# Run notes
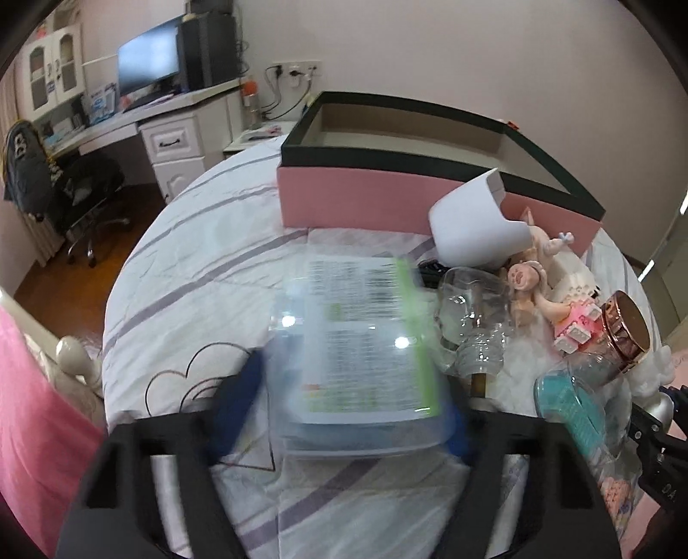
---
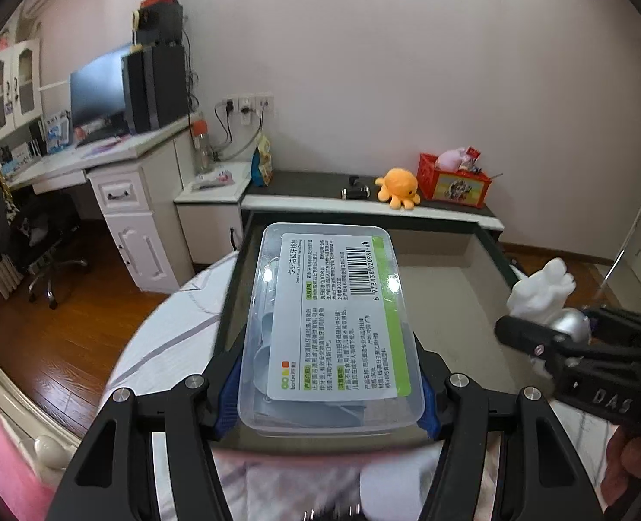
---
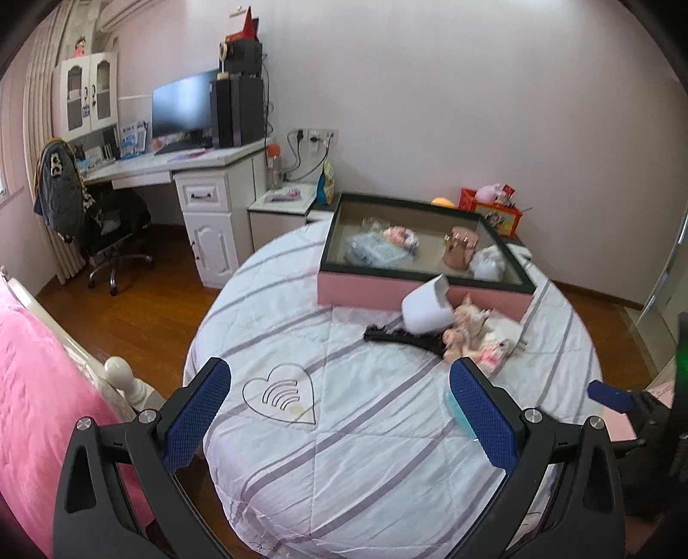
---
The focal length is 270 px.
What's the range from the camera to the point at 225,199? 103.7 cm.
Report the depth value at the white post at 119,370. 36.6 cm.
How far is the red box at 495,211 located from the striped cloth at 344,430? 137.1 cm.
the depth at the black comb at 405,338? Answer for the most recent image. 27.2 cm.
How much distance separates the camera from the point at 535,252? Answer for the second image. 154.5 cm.
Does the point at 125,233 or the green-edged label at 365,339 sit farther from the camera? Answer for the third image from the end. The point at 125,233.
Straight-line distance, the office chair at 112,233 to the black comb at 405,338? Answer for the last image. 172.9 cm.
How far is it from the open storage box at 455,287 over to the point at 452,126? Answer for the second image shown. 118.4 cm.
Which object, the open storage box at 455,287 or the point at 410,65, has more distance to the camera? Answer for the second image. The point at 410,65.
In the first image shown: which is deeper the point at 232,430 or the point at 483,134 The point at 483,134.
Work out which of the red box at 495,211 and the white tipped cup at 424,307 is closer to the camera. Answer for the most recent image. The white tipped cup.
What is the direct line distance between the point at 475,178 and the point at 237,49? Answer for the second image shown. 125.0 cm.
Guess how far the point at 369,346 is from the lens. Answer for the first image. 8.8 cm.
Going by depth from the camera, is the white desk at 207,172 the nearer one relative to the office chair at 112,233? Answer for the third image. Yes.
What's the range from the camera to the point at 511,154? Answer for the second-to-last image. 114.0 cm.
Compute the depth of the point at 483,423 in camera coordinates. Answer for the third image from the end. 6.6 cm.
